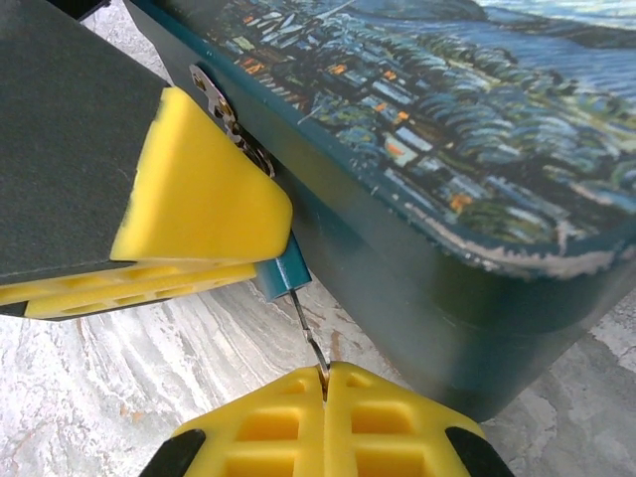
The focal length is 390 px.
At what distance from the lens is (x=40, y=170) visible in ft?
0.205

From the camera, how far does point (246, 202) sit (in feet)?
0.276

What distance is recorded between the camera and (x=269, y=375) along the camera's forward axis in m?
0.147

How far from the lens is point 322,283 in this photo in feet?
0.506

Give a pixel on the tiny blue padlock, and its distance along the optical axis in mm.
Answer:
(280, 273), 95 mm

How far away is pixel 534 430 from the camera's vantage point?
11.5 centimetres

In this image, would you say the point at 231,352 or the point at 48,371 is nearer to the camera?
the point at 231,352

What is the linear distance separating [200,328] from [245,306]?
0.022m

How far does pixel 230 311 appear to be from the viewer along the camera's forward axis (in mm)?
166

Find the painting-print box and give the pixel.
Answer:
(447, 149)

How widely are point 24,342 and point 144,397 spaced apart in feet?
0.273

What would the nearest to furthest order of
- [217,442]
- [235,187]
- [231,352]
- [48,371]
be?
[217,442], [235,187], [231,352], [48,371]

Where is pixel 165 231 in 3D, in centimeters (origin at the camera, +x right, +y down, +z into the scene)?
(-2.7, -0.1, 6.9)

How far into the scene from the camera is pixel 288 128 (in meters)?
0.072

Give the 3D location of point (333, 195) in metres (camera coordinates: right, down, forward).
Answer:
(0.003, -0.008, 0.070)

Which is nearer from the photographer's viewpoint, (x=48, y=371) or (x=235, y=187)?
(x=235, y=187)

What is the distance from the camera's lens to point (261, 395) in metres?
0.076

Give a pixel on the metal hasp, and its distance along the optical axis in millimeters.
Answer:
(214, 94), 99 millimeters

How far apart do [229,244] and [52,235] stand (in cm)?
3.1

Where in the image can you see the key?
(308,334)
